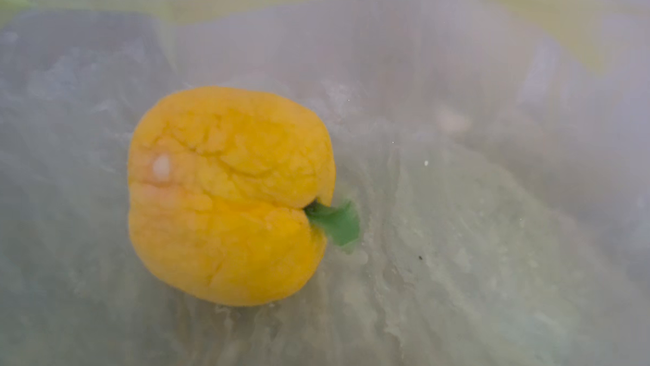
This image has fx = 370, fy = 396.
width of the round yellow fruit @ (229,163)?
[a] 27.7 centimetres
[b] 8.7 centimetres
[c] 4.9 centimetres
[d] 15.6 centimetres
[c] 4.9 centimetres
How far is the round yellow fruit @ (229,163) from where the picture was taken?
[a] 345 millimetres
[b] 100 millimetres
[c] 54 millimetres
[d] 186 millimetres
[b] 100 millimetres
